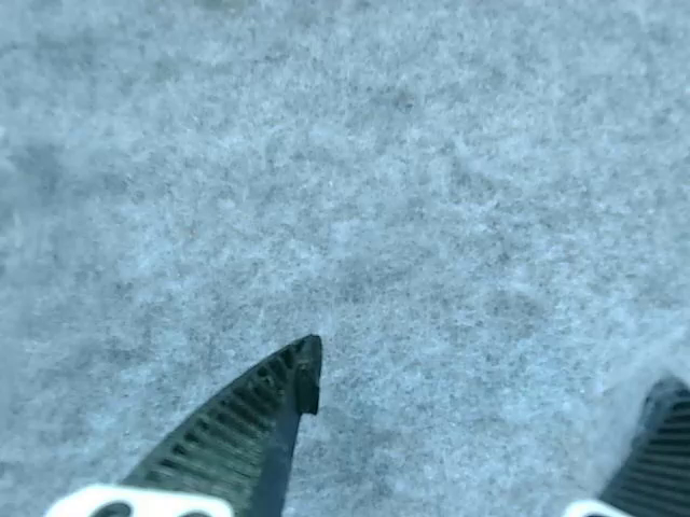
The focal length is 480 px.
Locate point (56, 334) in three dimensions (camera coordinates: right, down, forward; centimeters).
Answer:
(-8.4, 2.1, 13.7)

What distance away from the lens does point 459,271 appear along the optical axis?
137 millimetres

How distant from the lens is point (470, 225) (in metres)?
0.139

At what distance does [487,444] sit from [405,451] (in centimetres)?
2.2

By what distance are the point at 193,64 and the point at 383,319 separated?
9.6 centimetres

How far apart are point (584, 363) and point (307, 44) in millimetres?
122

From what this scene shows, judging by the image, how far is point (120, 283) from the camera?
139 millimetres

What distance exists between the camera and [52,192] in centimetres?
14.3

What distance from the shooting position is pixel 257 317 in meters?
0.136

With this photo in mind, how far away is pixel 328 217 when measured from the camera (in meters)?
0.140

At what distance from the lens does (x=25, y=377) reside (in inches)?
5.32

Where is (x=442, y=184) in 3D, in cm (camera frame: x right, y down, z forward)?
(2.5, -2.1, 14.1)

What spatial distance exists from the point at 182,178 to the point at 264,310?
0.046 meters

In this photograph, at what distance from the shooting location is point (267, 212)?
0.461ft

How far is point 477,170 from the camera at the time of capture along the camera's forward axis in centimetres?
14.1

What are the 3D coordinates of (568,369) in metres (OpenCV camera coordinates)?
(0.057, 0.030, 0.132)

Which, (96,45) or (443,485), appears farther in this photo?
(96,45)

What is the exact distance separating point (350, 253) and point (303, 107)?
1.84 inches

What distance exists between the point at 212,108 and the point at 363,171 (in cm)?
4.9
